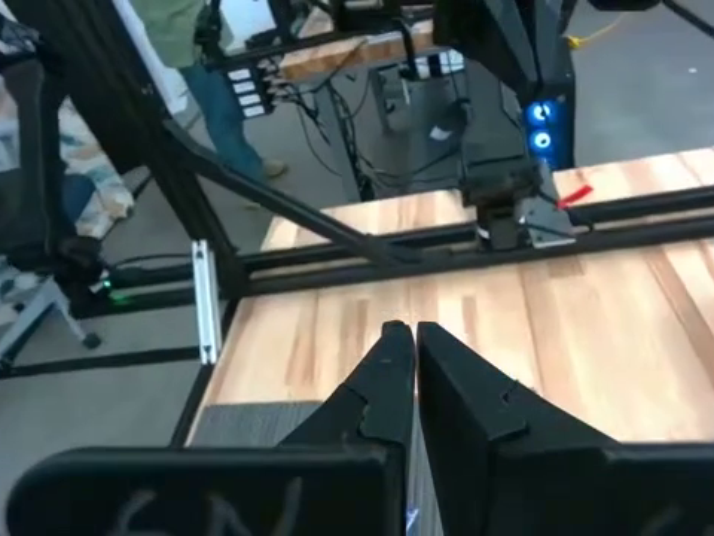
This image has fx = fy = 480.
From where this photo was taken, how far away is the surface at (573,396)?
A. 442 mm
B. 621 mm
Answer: A
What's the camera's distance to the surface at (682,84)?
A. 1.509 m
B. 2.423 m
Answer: B
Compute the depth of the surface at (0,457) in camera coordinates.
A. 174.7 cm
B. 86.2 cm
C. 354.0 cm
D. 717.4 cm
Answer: A
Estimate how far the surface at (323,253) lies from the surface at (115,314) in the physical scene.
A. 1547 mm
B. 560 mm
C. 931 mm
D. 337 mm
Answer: D
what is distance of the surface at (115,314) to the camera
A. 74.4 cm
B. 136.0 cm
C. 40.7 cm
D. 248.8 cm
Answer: A
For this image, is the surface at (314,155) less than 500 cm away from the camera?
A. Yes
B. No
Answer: A
